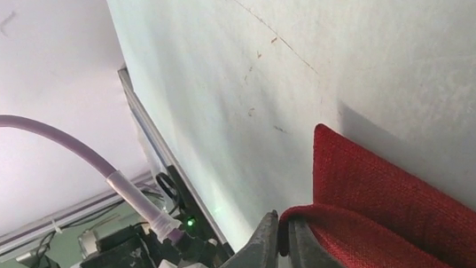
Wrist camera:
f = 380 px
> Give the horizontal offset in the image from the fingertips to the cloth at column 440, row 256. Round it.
Right by 2 inches
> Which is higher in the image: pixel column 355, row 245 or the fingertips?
The fingertips
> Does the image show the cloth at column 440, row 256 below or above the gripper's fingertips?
Below
